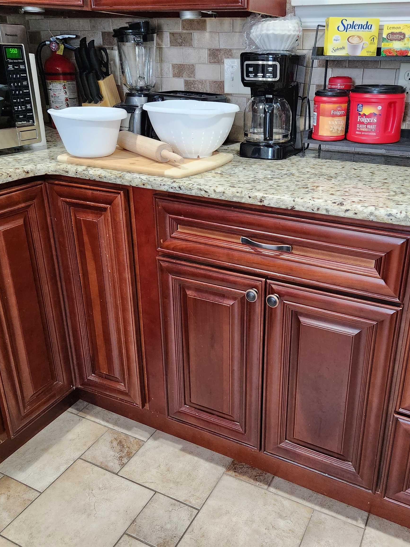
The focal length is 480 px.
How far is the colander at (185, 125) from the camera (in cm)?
141.3
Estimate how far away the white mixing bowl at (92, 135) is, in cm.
137.6
